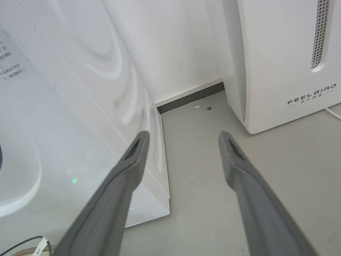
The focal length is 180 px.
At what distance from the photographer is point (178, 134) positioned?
0.720 m

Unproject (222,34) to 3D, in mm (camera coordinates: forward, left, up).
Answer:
(419, -129, 232)

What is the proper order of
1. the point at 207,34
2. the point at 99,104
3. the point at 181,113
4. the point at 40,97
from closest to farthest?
the point at 40,97
the point at 99,104
the point at 207,34
the point at 181,113

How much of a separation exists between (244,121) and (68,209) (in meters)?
0.529

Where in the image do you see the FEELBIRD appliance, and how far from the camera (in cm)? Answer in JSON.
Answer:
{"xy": [292, 53], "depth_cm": 37.2}

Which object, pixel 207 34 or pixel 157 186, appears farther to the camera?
pixel 207 34

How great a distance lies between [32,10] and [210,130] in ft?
1.885

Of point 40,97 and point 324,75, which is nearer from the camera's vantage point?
point 40,97

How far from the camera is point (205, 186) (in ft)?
1.669

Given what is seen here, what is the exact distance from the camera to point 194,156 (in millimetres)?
602

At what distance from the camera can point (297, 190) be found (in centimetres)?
40.2

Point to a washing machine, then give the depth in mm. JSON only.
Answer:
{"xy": [43, 142], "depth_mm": 267}

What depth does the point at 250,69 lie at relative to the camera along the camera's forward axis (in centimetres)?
39.4

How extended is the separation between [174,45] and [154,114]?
0.287 m

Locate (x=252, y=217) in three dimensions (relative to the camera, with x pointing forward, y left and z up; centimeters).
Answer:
(6.4, -3.1, -3.4)

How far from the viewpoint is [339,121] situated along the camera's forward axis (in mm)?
473

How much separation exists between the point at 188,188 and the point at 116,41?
51.7cm

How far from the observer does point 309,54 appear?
1.228 ft

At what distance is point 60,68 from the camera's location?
0.236m
